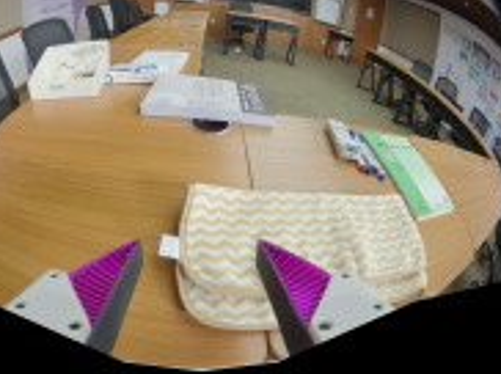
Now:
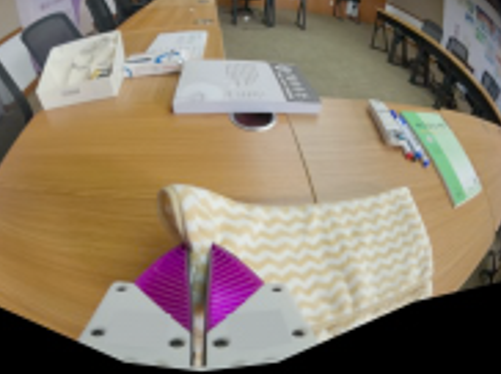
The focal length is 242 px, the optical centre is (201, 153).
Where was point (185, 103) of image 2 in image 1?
[151, 106]
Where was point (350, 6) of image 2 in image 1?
[342, 46]
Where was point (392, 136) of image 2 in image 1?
[345, 149]
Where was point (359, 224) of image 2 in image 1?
[293, 215]
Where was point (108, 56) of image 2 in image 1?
[94, 61]
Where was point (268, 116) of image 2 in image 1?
[224, 124]
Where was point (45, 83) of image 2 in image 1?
[36, 77]
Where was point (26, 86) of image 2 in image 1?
[18, 85]
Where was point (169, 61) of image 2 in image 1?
[146, 73]
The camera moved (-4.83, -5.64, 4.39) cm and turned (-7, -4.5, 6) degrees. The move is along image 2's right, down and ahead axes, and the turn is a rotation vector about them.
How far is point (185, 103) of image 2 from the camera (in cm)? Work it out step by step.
Match in image 1: (151, 106)
Lens distortion: small
Corrected for the turn = (151, 106) rotated by (7, 4.5, -6) degrees = (163, 80)
Disparity in y = 80 - 103 = -23 px
Pixels from centre = 80 - 153 = -73 px
Depth = (focal length * move down - pixels from centre * move ahead) / disparity = (242 * (-5.64) - (-73) * 4.39) / (-23) = (-1364.88 - (-320.47)) / (-23) = -1044.41 / (-23) = 45.4 cm
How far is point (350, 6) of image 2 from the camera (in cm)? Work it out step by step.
Match in image 1: (342, 46)
Lens distortion: too large to triangulate
Estimated depth ~ 413.3 cm
